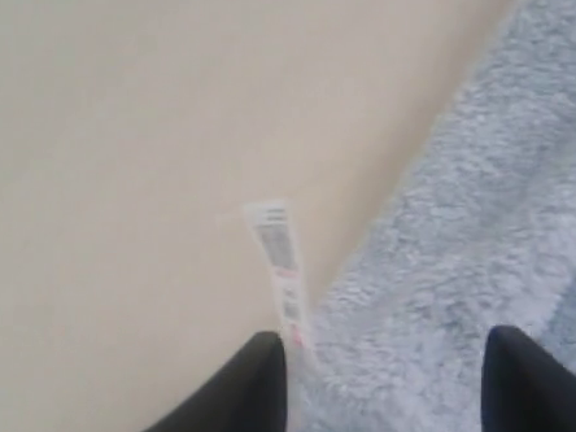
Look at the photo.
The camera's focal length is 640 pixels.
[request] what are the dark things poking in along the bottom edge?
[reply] the gripper's fingers
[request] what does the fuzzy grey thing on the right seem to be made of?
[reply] it looks like soft, fluffy fabric, kind of like a towel or fleece.
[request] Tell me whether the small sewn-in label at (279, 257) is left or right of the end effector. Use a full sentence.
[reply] Relative to my fingers, the small sewn-in label at (279, 257) is on my left.
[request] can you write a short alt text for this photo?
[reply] a blurry close-up of a fluffy grey-blue cloth with a white tag on a plain beige surface, with dark gripper fingers at the bottom.
